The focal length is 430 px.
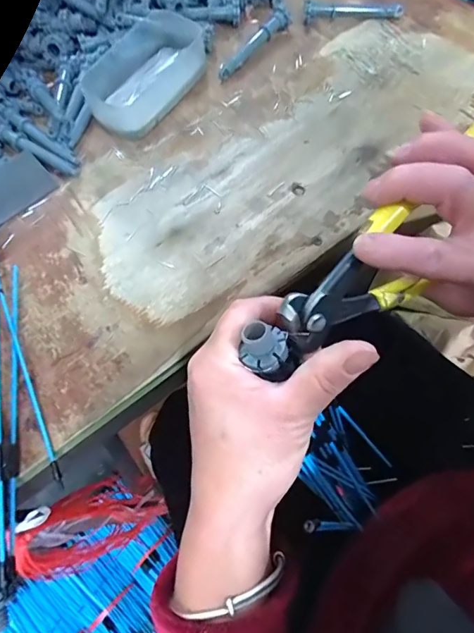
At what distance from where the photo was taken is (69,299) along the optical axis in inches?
12.82

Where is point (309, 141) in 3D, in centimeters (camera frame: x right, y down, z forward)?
(6.3, -15.2, 36.9)

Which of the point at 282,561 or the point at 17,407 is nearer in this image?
the point at 282,561

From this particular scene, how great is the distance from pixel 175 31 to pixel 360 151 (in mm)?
219

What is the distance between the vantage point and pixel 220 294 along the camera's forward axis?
1.038 ft

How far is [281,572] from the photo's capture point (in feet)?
0.704

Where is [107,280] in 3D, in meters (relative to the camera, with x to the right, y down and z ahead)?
(-0.100, -0.028, 0.329)

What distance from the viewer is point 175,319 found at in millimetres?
312

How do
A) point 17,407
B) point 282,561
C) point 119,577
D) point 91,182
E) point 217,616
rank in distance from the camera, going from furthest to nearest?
point 119,577, point 91,182, point 17,407, point 282,561, point 217,616

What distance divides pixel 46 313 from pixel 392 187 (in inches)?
10.07

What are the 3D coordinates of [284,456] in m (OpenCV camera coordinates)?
(0.021, 0.063, 0.194)

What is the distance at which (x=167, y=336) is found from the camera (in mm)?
308

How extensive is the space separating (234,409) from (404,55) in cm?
38.9

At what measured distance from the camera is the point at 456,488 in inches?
12.07

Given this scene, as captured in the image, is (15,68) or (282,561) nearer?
(282,561)

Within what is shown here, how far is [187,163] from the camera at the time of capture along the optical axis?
1.211ft

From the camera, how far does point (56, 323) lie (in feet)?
1.046

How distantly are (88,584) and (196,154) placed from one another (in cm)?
85.7

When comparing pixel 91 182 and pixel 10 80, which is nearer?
pixel 91 182

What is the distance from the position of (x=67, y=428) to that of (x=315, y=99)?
1.130 feet

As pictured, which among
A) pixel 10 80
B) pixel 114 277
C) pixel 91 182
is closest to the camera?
pixel 114 277

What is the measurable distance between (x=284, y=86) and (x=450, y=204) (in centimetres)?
25.8

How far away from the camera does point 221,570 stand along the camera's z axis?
0.632ft
